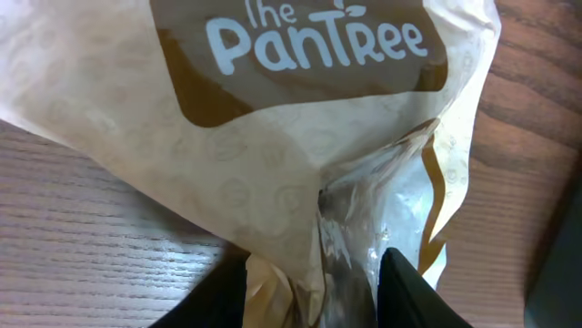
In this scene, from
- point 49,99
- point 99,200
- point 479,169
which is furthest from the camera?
point 479,169

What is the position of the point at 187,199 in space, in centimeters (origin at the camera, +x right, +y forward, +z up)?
(-3.5, 9.7, -1.1)

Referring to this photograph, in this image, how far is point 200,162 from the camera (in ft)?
0.311

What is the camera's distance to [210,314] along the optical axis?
2.38 inches

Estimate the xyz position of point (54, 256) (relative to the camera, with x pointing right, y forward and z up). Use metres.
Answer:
(-0.086, 0.106, -0.033)

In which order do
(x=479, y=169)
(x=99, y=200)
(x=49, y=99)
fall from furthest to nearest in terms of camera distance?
(x=479, y=169)
(x=99, y=200)
(x=49, y=99)

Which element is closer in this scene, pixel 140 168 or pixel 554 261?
pixel 140 168

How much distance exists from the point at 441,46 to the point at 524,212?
10.0 cm

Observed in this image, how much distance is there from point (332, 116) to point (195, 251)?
0.244 ft

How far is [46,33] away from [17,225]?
66 millimetres

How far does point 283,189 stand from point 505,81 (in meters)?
0.109

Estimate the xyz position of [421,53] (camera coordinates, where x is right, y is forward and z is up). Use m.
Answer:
(0.046, 0.105, 0.040)

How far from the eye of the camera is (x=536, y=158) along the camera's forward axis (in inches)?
5.52

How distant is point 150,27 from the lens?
0.292 feet

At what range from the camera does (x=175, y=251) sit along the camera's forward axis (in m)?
0.114

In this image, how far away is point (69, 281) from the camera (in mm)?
109

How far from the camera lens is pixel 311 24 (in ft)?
0.318

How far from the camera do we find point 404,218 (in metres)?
0.113

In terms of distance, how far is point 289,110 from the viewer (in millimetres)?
99

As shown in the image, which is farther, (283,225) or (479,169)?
(479,169)

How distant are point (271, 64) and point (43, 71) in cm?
6.6

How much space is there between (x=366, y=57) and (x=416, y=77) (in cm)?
2.0

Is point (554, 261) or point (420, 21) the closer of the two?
point (420, 21)
